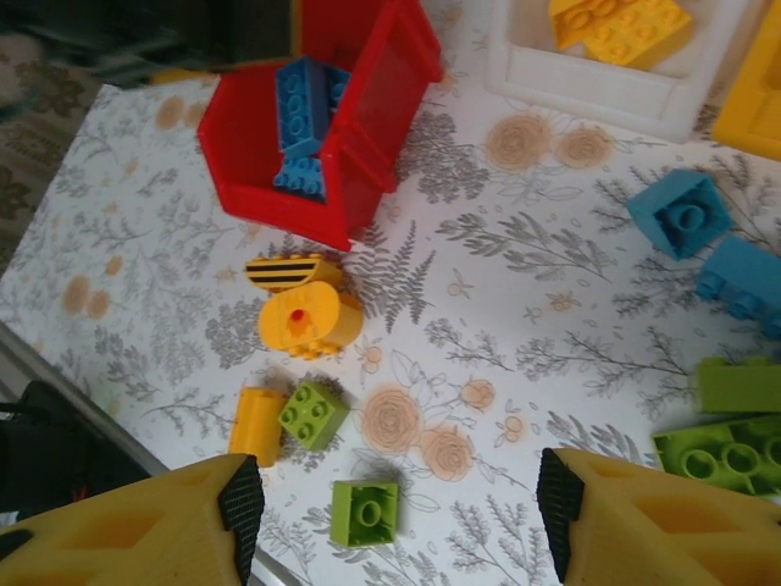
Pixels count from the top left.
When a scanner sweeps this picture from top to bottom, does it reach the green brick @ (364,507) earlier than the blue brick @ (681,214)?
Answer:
no
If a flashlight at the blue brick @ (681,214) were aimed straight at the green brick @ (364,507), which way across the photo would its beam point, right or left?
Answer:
left
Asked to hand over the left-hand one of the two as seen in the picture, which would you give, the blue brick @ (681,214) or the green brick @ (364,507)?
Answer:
the green brick
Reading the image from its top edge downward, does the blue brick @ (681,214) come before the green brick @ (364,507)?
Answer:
yes
